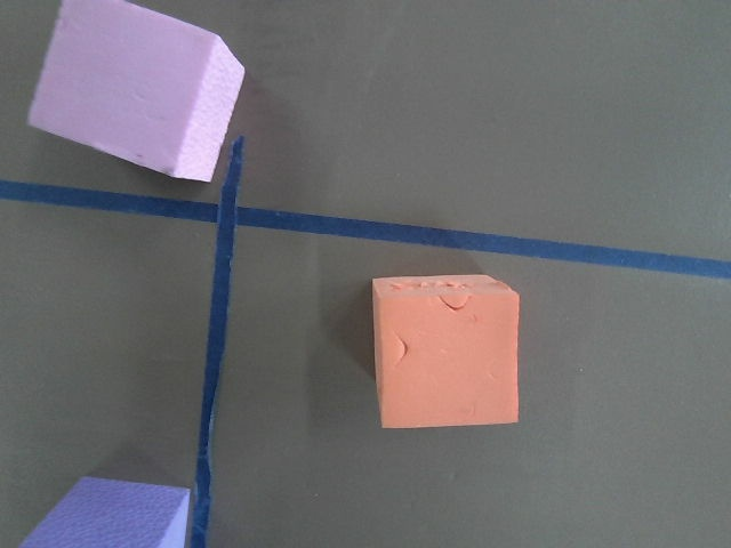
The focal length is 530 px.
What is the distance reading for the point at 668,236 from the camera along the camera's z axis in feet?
0.951

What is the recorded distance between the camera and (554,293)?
0.957ft

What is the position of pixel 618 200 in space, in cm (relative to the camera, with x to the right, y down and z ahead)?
(13.6, -4.1, 28.6)

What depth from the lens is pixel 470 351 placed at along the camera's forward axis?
23.1 cm

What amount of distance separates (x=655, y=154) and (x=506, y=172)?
0.265ft

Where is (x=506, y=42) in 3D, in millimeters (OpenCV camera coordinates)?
(72, -121, 274)

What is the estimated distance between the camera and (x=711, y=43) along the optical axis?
0.277m

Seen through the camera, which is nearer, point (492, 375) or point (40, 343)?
point (492, 375)

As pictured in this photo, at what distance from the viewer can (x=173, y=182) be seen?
27.6 centimetres

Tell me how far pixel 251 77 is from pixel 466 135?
0.115 meters

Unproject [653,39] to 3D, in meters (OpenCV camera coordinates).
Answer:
(0.150, -0.124, 0.276)

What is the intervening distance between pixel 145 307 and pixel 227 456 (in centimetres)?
9.4

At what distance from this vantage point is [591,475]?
30.6 cm

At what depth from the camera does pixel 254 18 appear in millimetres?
268

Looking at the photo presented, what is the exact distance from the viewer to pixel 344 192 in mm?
280

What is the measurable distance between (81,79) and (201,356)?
146 mm

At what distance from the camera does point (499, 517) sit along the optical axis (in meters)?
0.308

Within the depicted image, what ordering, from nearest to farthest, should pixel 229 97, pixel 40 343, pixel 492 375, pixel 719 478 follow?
pixel 492 375 < pixel 229 97 < pixel 40 343 < pixel 719 478

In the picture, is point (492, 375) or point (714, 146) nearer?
point (492, 375)

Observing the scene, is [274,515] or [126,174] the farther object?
[274,515]

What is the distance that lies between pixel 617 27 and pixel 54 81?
0.880ft

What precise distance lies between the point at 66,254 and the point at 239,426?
12.9 centimetres

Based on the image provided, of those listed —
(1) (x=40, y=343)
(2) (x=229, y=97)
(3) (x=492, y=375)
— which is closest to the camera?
(3) (x=492, y=375)
